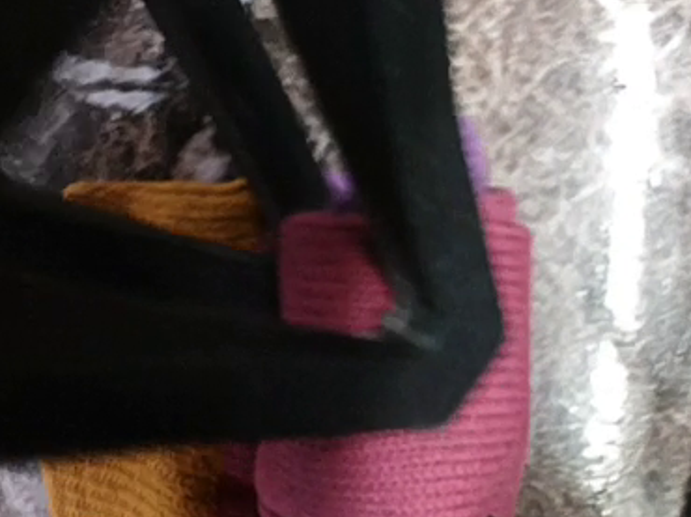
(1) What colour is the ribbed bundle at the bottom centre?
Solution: Dark pink
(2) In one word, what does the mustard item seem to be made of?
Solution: Fabric
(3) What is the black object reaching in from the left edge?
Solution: It is part of the gripper.
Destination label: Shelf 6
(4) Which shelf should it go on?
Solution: It should go on shelf 6.
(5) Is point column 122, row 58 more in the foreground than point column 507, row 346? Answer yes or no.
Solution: no
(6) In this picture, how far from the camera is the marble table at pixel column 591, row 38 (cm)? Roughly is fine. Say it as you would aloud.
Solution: eleven centimetres
